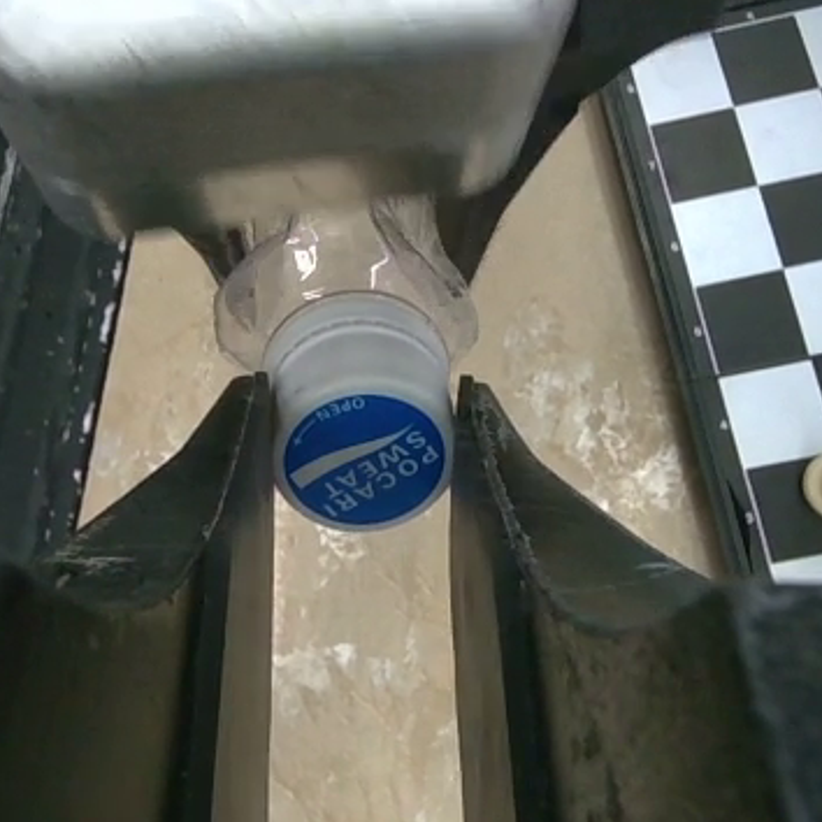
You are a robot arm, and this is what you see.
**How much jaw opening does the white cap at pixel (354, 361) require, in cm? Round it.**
Close to 3 cm.

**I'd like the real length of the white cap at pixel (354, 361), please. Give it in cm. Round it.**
Probably 4 cm.

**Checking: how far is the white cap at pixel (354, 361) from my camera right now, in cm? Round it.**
14 cm.

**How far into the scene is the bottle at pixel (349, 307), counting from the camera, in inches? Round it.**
It's about 6 in away.

